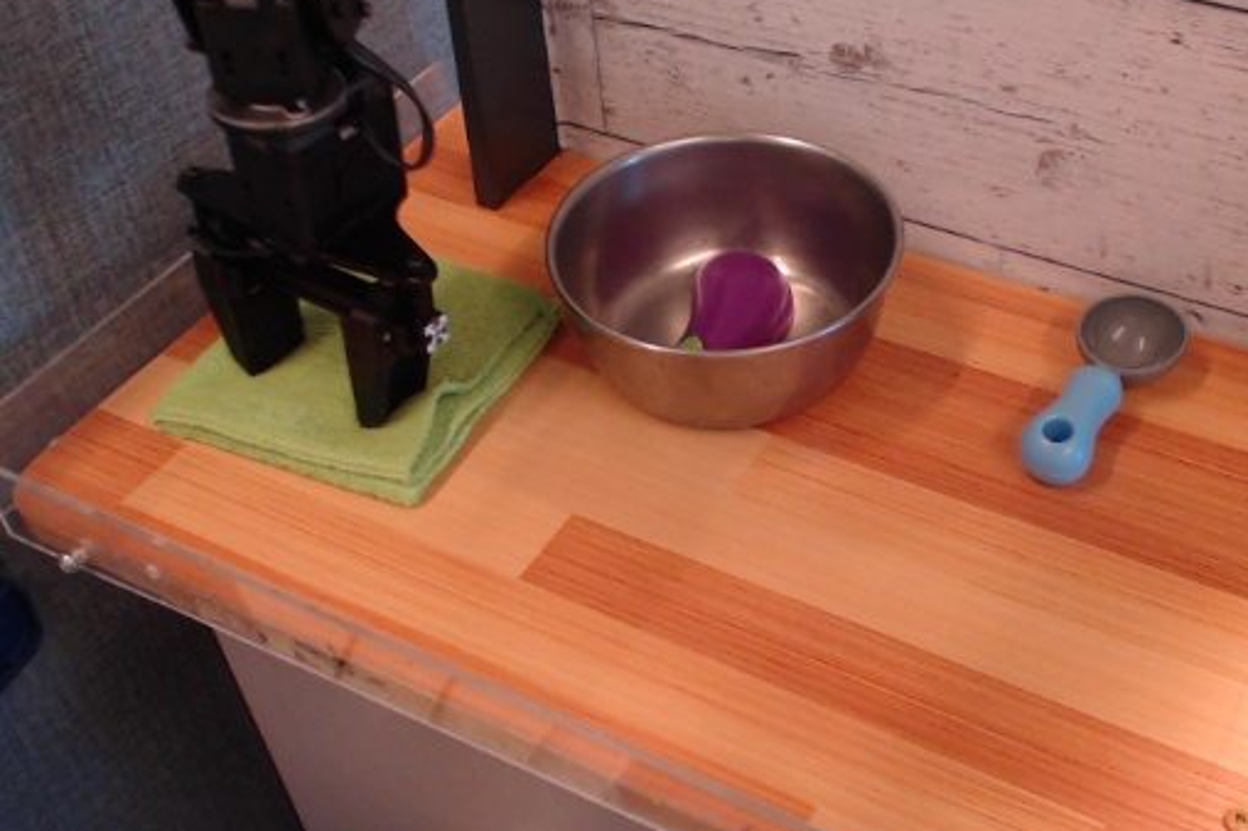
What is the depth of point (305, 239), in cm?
46.2
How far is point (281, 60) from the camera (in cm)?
42.6
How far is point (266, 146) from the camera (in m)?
0.44
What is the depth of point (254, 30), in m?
0.42
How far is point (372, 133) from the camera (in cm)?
46.8
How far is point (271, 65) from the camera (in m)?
0.43
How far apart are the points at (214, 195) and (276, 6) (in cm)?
8.9
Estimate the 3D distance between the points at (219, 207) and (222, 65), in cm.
6.3
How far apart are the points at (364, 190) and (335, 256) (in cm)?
2.7
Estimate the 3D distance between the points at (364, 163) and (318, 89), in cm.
3.4
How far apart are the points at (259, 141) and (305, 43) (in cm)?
3.5
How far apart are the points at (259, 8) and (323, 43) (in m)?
0.02
